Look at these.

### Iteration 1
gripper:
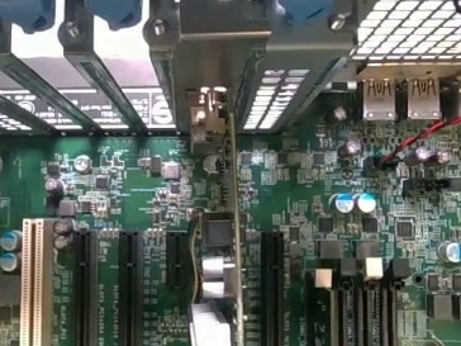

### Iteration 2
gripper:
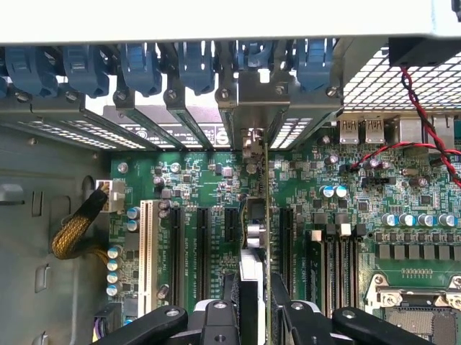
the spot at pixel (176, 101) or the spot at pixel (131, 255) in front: the spot at pixel (176, 101)
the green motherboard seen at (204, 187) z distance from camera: 21.8 centimeters
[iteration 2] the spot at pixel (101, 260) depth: 21.9 centimeters
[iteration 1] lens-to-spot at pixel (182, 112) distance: 17.7 centimeters
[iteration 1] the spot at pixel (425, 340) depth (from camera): 22.0 centimeters
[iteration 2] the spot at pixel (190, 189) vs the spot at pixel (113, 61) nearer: the spot at pixel (113, 61)
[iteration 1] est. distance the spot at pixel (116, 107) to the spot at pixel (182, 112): 2.4 centimeters
